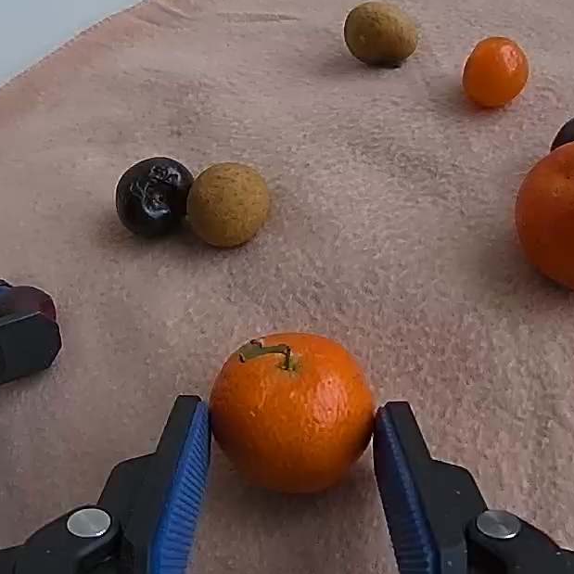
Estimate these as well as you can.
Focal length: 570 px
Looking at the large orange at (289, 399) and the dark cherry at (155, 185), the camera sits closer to the large orange.
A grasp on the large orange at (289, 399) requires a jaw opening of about 0.035 m.
